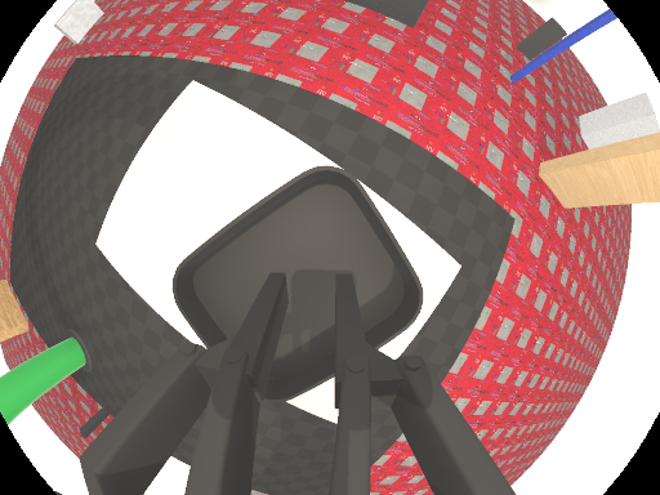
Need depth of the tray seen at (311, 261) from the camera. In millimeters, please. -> 252 mm
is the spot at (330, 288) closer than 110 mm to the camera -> nope
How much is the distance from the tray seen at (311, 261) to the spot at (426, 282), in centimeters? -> 14.6 cm
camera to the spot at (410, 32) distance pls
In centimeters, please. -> 85.4 cm
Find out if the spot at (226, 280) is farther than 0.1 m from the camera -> yep
